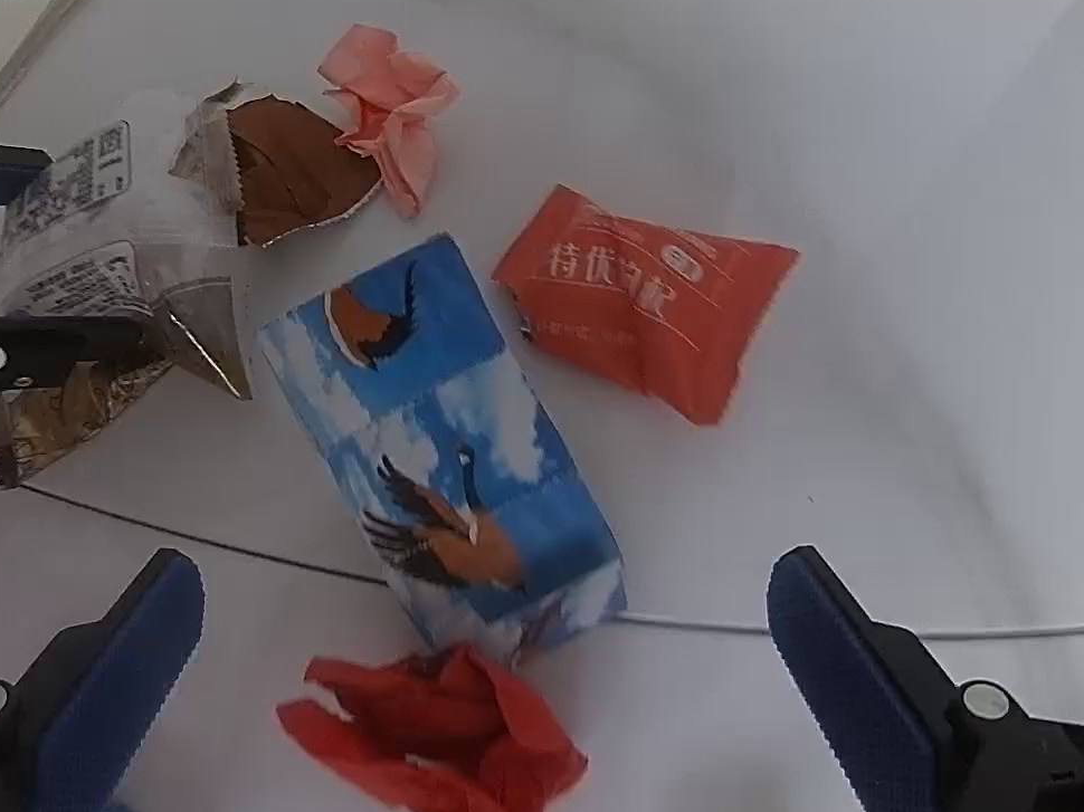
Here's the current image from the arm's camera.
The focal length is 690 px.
Suppose the camera faces due south. Is the red snack packet at 642,296 on the west or east side of the pink paper wad?
[A] east
[B] west
[B]
To push the red snack packet at 642,296 closer to the pink paper wad, which way in the camera image should the gripper shove it, right or left?
[A] right
[B] left
[B]
Swinging the camera left or right: which one points it more at the wrapper?
[A] left
[B] right
[A]
Suppose the image is a map with north at the bottom. Is the pink paper wad north of the wrapper?
[A] no
[B] yes
[A]
